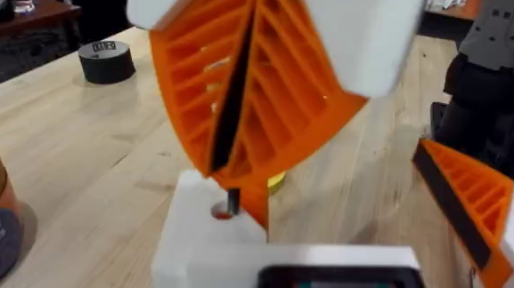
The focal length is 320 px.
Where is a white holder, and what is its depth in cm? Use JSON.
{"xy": [191, 234], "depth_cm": 11.3}
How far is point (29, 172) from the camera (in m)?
0.392
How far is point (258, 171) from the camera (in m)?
0.124
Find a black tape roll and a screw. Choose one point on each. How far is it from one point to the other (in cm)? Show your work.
Black tape roll: pixel (106, 60), depth ≈ 55.5 cm
Screw: pixel (233, 201), depth ≈ 12.3 cm
Offset across the image ≈ 29.9 cm
Depth offset = 55.5 − 12.3 = 43.2 cm
Total distance = √(offset across the image² + depth offset²) = √(29.9² + 43.2²) = 52.5 cm
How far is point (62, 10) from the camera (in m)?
1.240
